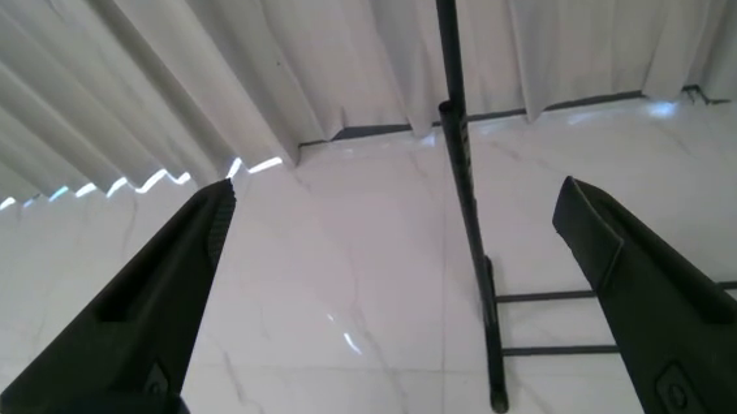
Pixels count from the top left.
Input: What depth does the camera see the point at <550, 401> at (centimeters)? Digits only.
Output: 98.0
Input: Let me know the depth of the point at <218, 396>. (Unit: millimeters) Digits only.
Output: 1217
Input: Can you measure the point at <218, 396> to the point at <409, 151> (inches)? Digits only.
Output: 40.8
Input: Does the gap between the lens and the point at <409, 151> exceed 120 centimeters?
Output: yes
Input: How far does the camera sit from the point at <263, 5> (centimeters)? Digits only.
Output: 131.1
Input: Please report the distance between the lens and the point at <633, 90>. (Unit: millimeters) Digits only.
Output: 1424
